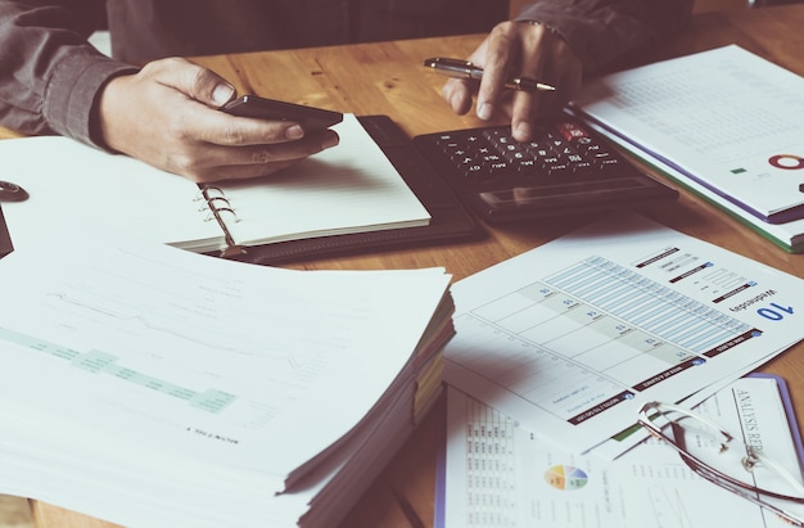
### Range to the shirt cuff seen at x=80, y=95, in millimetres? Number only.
1247

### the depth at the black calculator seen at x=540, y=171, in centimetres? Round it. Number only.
119

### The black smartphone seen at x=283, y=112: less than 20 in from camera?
No.

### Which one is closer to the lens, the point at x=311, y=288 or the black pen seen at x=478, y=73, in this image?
point at x=311, y=288

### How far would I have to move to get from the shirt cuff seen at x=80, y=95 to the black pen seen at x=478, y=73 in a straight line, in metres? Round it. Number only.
0.36

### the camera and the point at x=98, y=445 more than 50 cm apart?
Yes.

